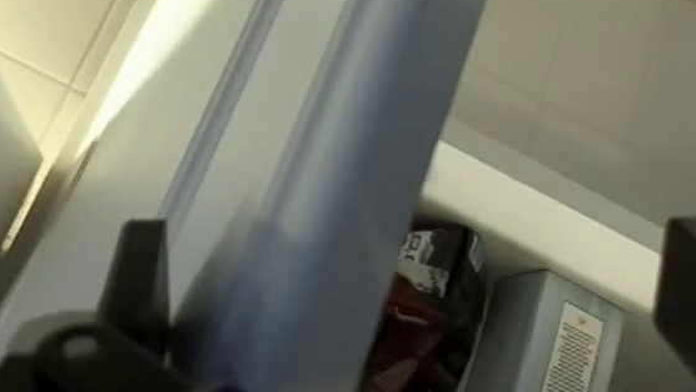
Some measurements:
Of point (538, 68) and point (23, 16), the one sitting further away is point (538, 68).
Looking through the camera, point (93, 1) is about 82.1 centimeters away.
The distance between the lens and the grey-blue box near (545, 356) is 71.9 centimeters.
